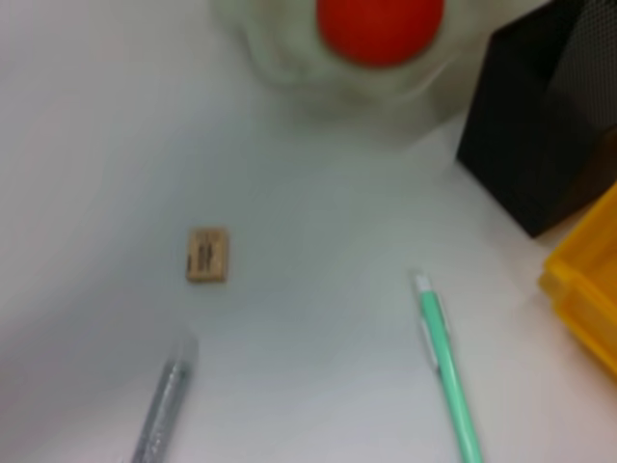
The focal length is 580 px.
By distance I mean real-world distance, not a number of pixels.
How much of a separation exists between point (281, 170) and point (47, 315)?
0.16 metres

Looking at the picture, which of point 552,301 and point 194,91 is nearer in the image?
point 552,301

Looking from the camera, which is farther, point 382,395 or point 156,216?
point 156,216

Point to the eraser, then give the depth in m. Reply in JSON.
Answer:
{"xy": [208, 254], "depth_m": 0.338}

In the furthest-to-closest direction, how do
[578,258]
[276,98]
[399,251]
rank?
[276,98] > [399,251] > [578,258]

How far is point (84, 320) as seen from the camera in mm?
339

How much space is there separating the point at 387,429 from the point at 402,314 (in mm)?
62

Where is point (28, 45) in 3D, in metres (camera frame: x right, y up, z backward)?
(-0.212, 0.138, -0.435)

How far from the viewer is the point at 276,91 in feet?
1.32

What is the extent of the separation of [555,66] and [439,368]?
0.17 m

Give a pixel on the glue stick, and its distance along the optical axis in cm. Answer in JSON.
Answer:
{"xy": [163, 399], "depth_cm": 31.4}

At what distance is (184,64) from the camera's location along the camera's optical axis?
41.9cm

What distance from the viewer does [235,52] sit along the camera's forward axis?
42.1 centimetres

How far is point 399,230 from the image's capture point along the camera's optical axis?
35.2 centimetres

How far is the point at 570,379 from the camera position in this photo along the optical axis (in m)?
0.31

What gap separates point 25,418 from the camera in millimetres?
318

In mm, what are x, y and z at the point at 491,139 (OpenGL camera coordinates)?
(97, 51, -323)

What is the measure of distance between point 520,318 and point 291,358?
12.8 centimetres

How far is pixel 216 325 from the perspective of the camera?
333mm
